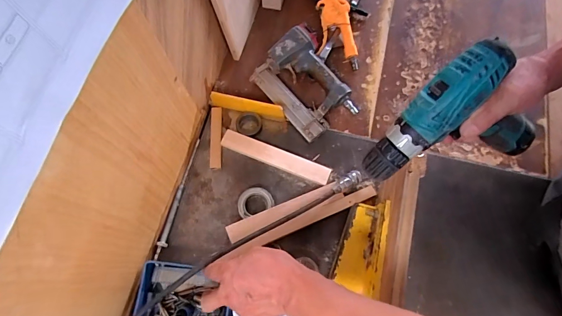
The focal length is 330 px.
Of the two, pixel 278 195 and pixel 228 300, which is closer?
pixel 228 300

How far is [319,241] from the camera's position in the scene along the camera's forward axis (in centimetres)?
54.1

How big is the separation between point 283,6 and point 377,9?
205 mm

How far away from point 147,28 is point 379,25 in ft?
1.627

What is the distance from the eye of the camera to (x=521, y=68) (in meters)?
0.366

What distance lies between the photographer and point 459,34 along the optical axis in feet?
2.260

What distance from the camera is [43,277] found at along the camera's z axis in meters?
0.303

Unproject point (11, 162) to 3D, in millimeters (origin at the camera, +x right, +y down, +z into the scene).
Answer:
(-205, 4, 246)

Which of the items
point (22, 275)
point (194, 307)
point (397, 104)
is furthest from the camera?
point (397, 104)

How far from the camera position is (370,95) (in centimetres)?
63.7

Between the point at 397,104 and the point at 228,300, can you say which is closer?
the point at 228,300

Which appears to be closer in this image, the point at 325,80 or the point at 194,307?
the point at 194,307

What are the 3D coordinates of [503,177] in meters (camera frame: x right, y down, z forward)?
(0.390, 0.034, 0.581)

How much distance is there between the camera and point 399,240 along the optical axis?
40.9 centimetres

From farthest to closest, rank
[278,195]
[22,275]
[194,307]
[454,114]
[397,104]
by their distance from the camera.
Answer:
[397,104] → [278,195] → [194,307] → [454,114] → [22,275]

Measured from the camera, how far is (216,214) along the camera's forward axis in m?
0.554

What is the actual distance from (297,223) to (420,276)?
0.212 metres

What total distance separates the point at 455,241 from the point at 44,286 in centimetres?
55.1

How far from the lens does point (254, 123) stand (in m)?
0.615

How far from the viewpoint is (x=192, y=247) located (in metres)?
0.537

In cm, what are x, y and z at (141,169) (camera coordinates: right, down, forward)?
(-18.6, 1.5, 43.3)

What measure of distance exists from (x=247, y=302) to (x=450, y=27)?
0.672m

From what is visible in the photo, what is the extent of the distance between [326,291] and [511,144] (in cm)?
30.1
